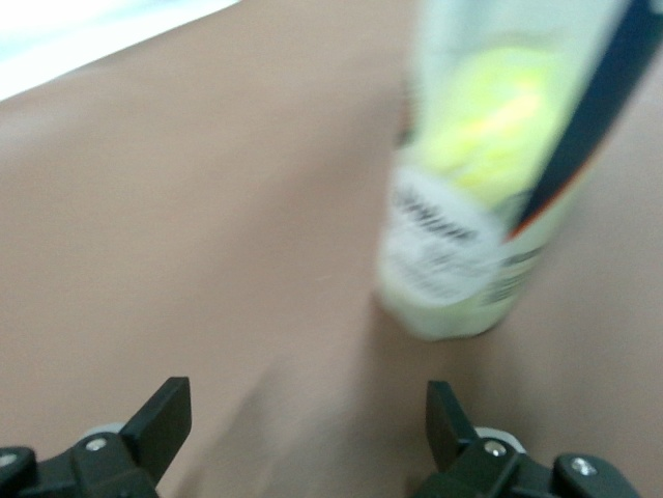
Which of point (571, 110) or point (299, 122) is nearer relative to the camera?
point (571, 110)

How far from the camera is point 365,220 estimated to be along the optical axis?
0.281 meters

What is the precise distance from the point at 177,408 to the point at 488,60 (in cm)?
15.1

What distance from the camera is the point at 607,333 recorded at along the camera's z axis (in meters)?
0.224

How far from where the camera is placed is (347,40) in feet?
1.623

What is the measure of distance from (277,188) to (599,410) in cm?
23.9

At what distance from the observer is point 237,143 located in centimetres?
34.0

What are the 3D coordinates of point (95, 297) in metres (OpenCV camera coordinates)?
(-0.139, 0.025, 0.232)

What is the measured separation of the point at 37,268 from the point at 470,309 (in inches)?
9.99

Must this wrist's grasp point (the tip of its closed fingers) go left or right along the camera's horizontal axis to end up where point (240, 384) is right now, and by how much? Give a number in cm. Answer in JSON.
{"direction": "left", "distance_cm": 3.6}

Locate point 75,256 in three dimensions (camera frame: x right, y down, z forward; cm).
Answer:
(-16.4, 0.2, 25.2)

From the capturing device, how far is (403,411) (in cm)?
19.2

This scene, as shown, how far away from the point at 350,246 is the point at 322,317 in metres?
0.058

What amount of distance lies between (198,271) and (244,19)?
0.436 meters

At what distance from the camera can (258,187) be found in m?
0.302

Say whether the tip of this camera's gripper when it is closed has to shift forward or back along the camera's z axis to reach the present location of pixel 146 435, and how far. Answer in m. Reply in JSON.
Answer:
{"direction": "back", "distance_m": 0.047}

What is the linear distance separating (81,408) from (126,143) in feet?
0.748

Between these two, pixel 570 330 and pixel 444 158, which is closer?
pixel 444 158

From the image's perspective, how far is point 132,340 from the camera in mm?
214

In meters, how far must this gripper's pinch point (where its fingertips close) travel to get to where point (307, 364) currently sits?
0.043

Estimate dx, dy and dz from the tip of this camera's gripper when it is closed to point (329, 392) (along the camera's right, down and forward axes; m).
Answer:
(0.008, 0.006, 0.033)

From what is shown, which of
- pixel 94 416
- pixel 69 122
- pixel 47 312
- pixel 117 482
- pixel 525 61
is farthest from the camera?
pixel 69 122

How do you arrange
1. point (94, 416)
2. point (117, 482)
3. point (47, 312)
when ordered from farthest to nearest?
point (47, 312) → point (94, 416) → point (117, 482)

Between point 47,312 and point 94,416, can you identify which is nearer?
point 94,416

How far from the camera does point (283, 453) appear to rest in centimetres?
17.8

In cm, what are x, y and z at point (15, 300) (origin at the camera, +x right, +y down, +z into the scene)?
(-18.3, 2.7, 22.8)

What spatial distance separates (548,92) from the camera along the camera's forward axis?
0.377 feet
